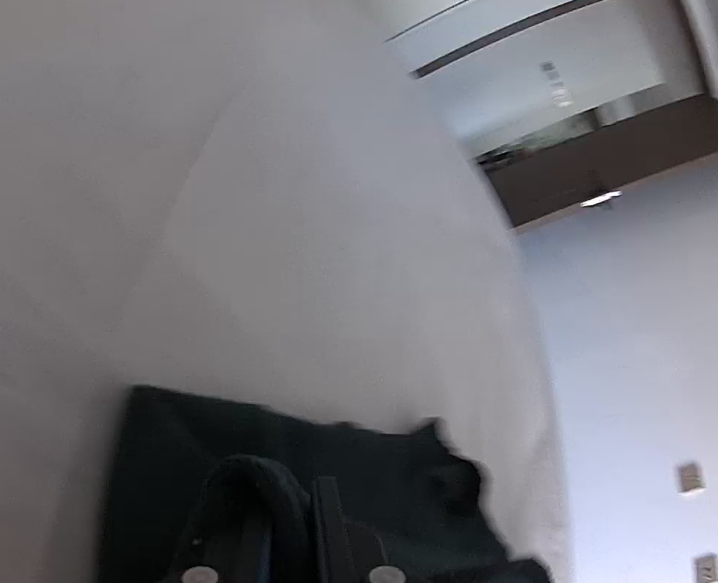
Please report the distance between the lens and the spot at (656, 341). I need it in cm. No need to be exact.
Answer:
144 centimetres
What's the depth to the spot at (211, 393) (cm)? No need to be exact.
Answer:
18 centimetres
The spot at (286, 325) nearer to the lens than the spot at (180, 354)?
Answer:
nope
